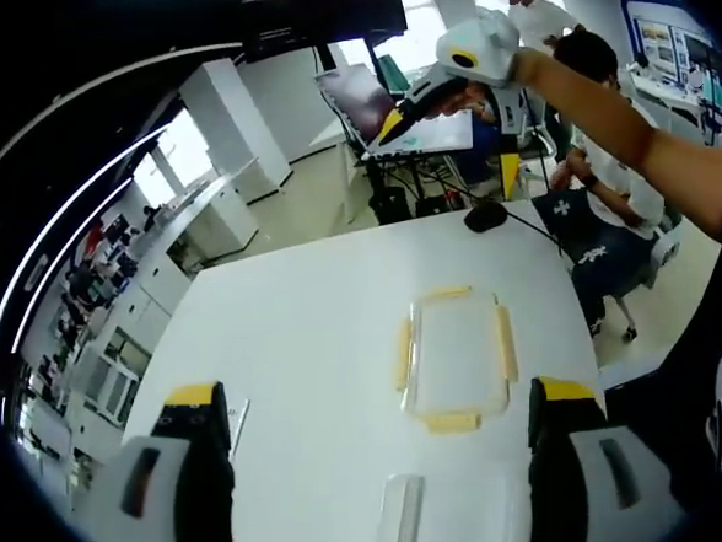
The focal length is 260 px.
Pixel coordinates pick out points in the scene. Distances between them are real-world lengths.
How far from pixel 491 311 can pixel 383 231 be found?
0.337 metres

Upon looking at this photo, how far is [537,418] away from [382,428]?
0.285m

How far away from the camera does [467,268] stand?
43.6cm

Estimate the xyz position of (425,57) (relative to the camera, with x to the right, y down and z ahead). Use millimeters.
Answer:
(975, -3417, 2997)

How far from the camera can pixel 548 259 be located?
367mm

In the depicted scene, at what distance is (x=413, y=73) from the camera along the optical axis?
3.237 meters

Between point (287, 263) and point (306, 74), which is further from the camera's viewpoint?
point (306, 74)

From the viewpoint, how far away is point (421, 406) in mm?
305

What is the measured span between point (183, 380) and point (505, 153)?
0.817 m

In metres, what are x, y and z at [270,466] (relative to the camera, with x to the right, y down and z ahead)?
(-0.150, 0.312, 0.309)

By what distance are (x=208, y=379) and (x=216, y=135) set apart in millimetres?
4189

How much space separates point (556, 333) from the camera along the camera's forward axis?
28.2 cm

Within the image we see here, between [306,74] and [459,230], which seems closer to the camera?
[459,230]

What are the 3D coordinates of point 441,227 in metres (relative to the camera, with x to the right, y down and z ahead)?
(0.175, -0.094, 0.541)

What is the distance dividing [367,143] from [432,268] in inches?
13.60

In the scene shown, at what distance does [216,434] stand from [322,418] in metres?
0.322

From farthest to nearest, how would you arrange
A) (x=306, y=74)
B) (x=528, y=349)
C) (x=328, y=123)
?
(x=328, y=123)
(x=306, y=74)
(x=528, y=349)

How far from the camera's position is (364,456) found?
0.931ft

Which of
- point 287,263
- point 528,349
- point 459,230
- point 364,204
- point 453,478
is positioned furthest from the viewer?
point 364,204

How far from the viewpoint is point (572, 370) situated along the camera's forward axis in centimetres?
23.6

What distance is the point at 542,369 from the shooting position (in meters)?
0.263

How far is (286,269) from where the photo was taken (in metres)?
0.673

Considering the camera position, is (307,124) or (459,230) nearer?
(459,230)
